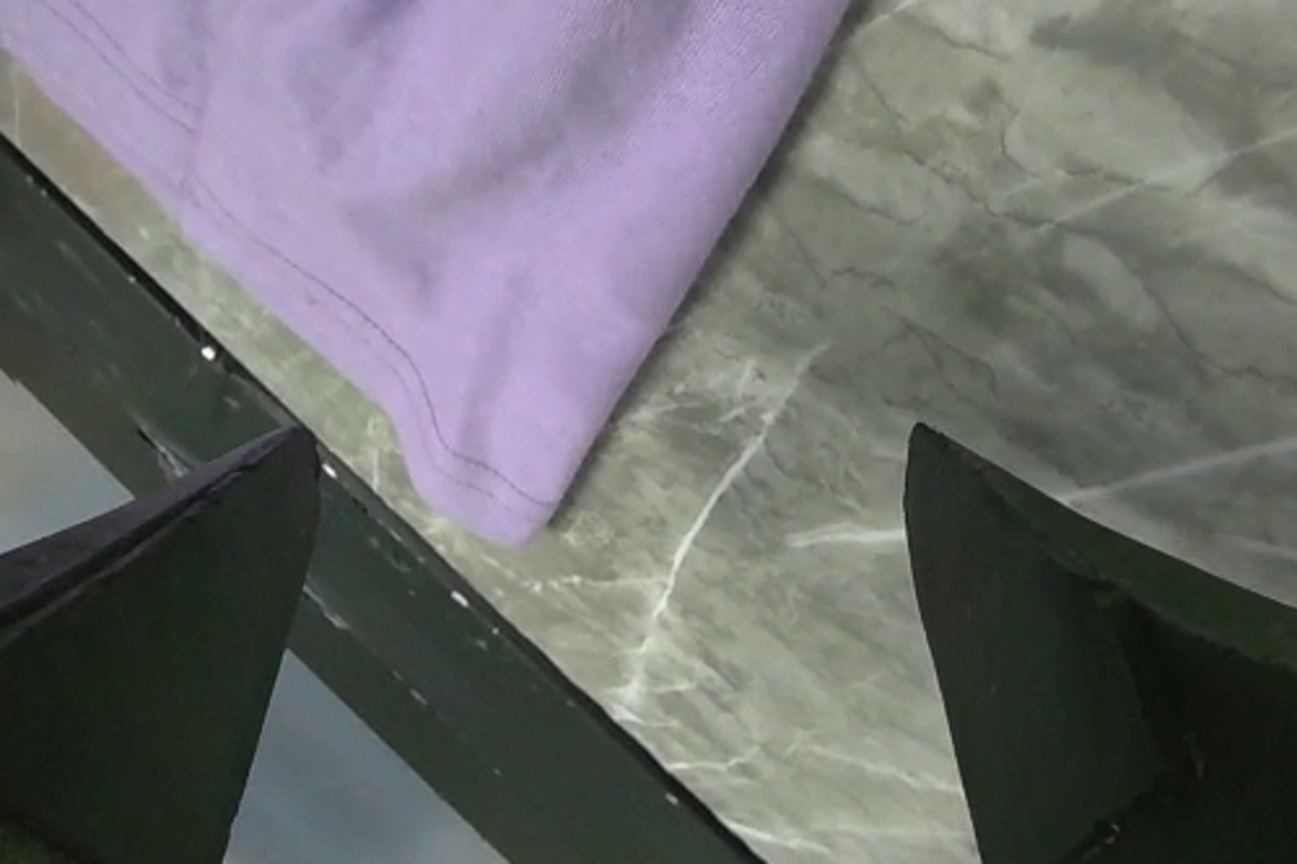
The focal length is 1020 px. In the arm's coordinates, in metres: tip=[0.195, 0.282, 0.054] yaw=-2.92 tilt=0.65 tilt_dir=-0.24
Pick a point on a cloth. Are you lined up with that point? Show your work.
Cloth: at (447, 3)
Going straight down, the gripper lands at: (747, 322)
Offset right in the picture ~ -0.056 m
Offset up in the picture ~ 0.048 m
Picture right, in the arm's axes = (cos(yaw), sin(yaw)) = (cos(-2.92), sin(-2.92)) = (-0.976, -0.220)
Picture up, in the arm's axes = (-sin(yaw), cos(yaw)) = (0.220, -0.976)
Move = offset right * picture right + offset up * picture up = -0.056 * (-0.976, -0.220) + 0.048 * (0.220, -0.976) = (0.065, -0.035) m
Target = tip + move = (0.195, 0.282) + (0.065, -0.035) = (0.260, 0.247) m
Length of the move = sqrt(0.065**2 + (-0.035)**2) = 0.074 m
Lined up (within 0.02 m)? 0.074 >= 0.02, so no
